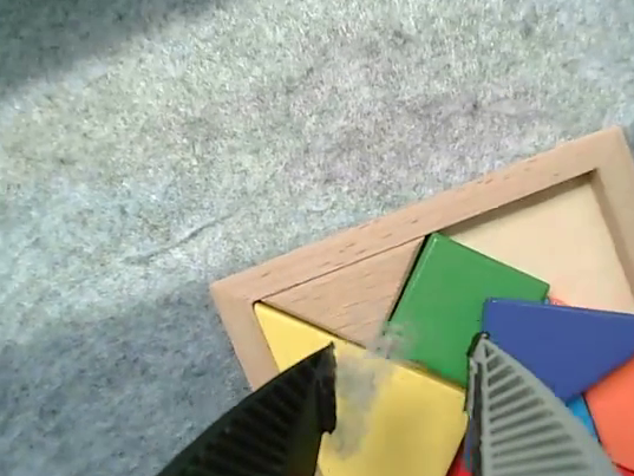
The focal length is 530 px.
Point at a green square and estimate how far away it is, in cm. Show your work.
Location: (453, 278)
Edges: (437, 374), (490, 259)
Size in the image = sqrt((490 - 437)^2 + (374 - 259)^2) = 127 px
True size: about 3.5 cm
Depth = focal length * true size / size in the image = 530 * 3.5 / 127 = 14.6 cm
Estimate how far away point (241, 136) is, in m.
0.156
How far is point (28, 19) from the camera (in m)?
0.156
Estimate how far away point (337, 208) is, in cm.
15.6
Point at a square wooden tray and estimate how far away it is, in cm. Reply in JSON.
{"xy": [574, 195], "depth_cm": 15.1}
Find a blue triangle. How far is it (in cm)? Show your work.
Location: (569, 347)
Edges: (567, 401), (578, 308)
Size in the image = sqrt((578 - 567)^2 + (401 - 308)^2) = 94 px
True size: about 2.5 cm
Depth = focal length * true size / size in the image = 530 * 2.5 / 94 = 14.1 cm
